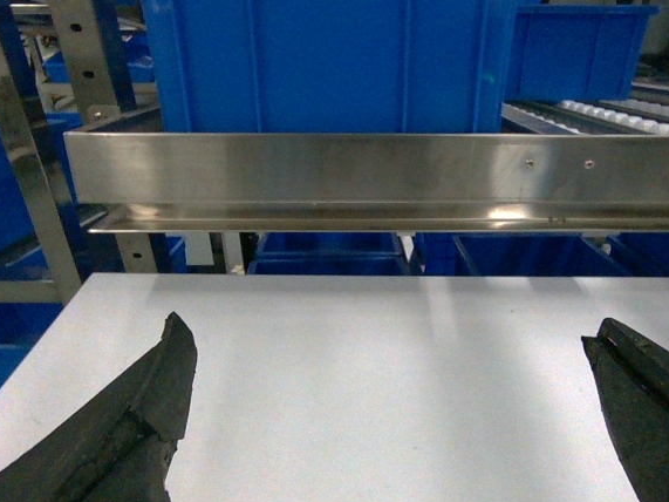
In the end effector's own frame, reaching the large blue plastic bin at (293, 40) takes a move of 6 centimeters to the left, 0 centimeters up and 37 centimeters forward.
